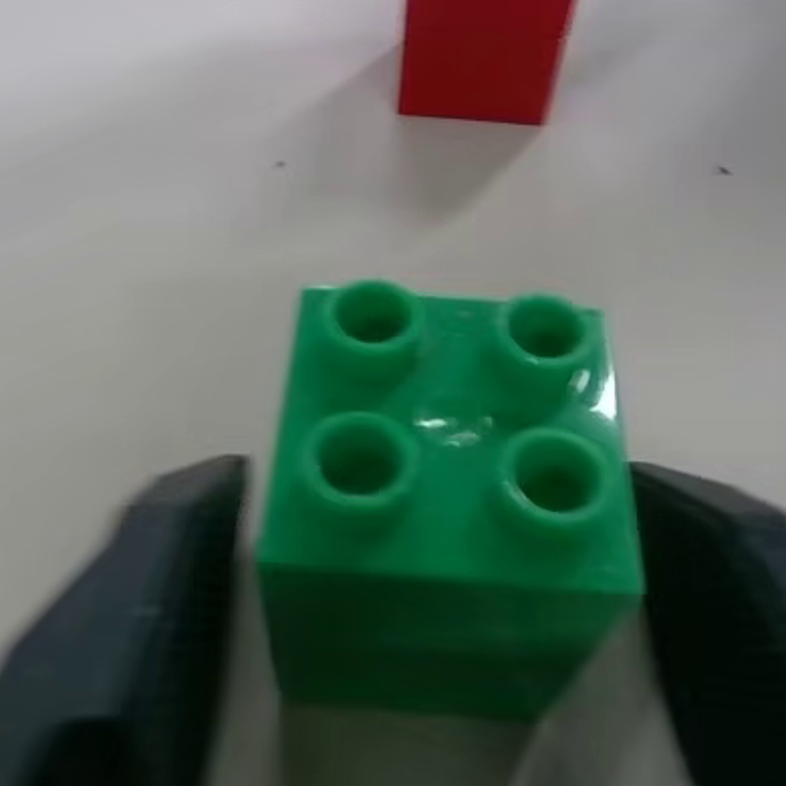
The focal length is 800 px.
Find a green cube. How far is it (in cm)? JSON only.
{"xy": [448, 549], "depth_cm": 7.2}
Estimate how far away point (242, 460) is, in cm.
10.7
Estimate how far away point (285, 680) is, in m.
0.09
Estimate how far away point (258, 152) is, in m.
0.15
